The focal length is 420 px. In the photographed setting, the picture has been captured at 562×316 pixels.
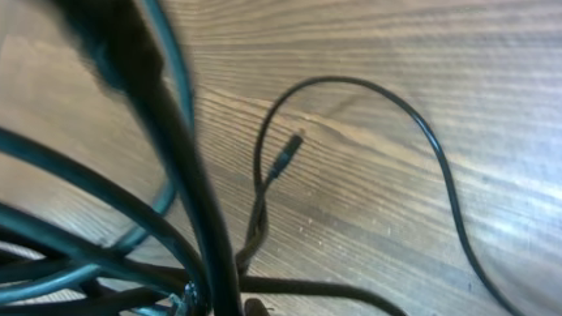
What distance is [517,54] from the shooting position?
30.0 centimetres

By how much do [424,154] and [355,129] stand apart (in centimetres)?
5.7

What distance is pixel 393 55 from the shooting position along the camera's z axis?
13.51 inches

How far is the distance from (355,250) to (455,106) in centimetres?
12.7

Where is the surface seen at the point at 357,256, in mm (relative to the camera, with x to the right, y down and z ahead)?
(57, 75, 331)

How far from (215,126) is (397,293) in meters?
0.227

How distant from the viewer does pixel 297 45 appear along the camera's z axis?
1.280 feet

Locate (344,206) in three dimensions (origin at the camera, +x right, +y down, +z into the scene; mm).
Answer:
(49, 39, 342)

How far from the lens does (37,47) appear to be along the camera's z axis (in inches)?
25.67

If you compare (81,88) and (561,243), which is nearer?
(561,243)

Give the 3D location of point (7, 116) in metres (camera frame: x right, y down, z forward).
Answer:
(-0.465, -0.070, 0.670)

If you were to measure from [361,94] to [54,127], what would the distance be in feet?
1.512

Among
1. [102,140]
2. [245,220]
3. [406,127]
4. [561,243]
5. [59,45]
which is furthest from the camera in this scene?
[59,45]

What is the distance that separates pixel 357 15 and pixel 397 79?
6.9 cm

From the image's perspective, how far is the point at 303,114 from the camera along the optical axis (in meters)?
0.376

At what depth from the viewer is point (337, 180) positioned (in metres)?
0.350

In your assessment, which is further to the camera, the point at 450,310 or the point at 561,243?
the point at 450,310

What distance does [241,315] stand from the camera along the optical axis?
8.4cm

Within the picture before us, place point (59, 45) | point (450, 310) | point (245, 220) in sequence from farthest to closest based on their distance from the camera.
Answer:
point (59, 45), point (245, 220), point (450, 310)

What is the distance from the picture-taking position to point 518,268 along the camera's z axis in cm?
28.0

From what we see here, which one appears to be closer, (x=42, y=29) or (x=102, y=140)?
(x=102, y=140)

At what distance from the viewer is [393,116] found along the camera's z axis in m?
0.335

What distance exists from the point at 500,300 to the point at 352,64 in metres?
0.200
